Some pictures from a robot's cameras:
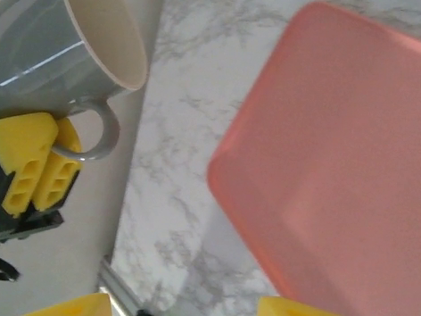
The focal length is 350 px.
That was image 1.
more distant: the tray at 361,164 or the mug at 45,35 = the tray
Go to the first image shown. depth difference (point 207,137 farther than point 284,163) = 13.1 centimeters
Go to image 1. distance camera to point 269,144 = 43.9 centimeters
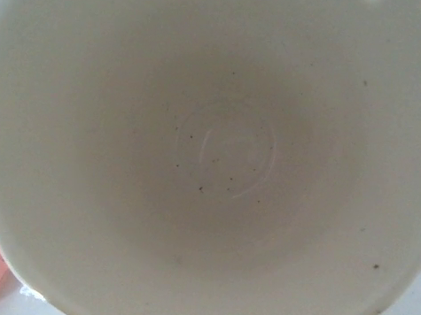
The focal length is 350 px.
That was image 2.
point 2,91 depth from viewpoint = 6.2 centimeters
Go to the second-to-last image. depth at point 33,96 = 19.4 centimeters
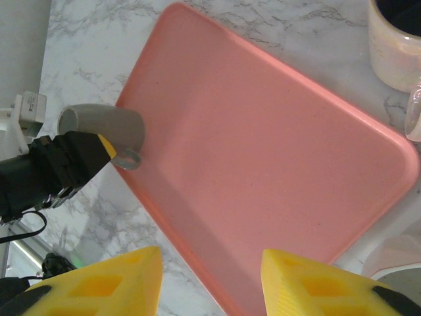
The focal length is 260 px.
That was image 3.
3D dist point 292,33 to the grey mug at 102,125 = 26.9 centimeters
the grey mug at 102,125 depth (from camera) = 35.7 centimeters
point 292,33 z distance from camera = 29.0 centimeters
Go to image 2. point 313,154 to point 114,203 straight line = 5.5 centimeters
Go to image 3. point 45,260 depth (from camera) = 53.3 centimeters
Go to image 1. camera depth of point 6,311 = 66.8 centimeters
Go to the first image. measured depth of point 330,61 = 39.0 centimeters
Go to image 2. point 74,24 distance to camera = 6.9 centimeters
